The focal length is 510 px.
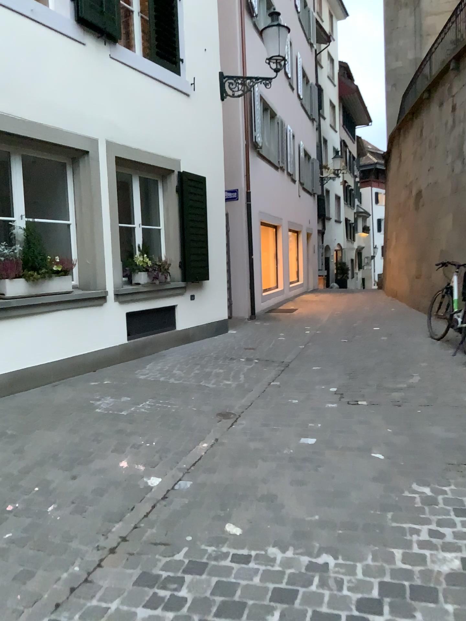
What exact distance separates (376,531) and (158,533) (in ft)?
3.34

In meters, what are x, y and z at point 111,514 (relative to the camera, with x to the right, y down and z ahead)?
(-0.62, 1.09, 2.65)

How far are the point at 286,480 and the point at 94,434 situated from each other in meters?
1.53

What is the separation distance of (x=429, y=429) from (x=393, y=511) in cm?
120

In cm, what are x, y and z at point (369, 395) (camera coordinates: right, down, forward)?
(119, 79, 445)

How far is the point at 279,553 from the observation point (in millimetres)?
2219

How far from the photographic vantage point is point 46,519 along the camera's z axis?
2.61 m

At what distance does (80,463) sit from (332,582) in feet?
6.04

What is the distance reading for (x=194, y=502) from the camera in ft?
9.02

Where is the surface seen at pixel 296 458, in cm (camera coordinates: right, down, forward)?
(40, 97, 323)

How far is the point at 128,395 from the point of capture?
4688 mm

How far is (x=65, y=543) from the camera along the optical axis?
2.40 metres

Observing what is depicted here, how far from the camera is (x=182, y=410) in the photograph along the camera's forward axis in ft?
14.2

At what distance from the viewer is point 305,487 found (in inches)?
111

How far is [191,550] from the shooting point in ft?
7.53

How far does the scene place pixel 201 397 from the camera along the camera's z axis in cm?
467

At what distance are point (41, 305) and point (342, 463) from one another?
326 cm
